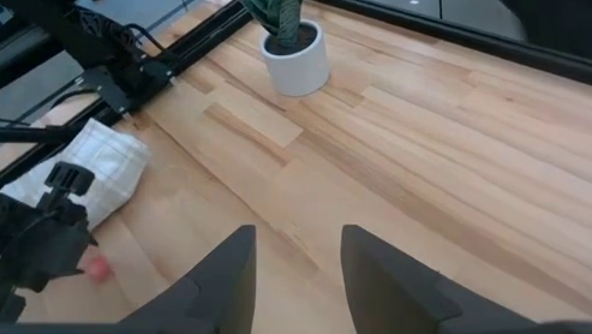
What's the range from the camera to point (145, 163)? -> about 22.2 inches
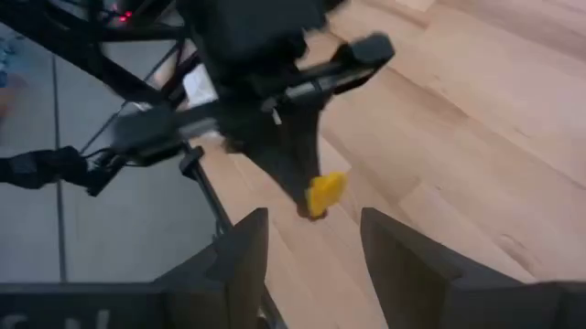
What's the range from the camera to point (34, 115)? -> about 134.7 inches
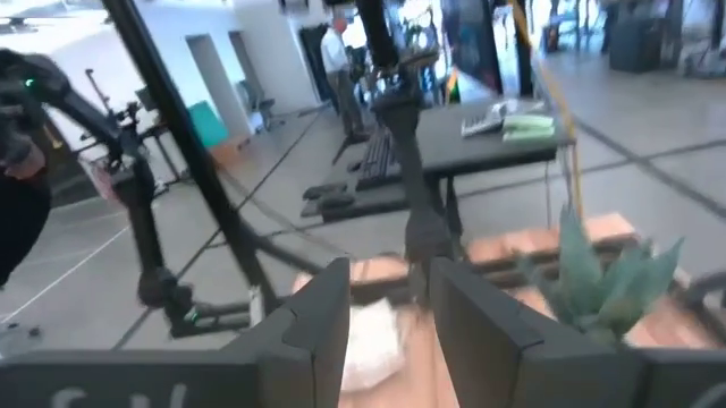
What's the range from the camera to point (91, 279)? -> about 130.9 inches
